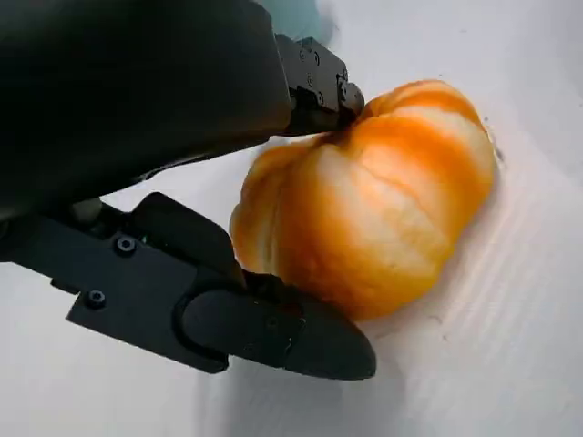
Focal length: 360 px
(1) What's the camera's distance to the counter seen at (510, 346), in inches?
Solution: That's 4.1 inches.
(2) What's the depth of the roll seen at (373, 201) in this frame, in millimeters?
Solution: Its depth is about 102 millimeters.
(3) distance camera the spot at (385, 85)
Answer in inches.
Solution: Maybe 7.3 inches.
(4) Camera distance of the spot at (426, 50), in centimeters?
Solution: I'd say 18.1 centimeters.
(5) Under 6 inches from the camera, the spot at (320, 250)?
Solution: Yes.
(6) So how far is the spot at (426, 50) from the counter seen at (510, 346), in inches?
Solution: Around 5.7 inches, point to point.
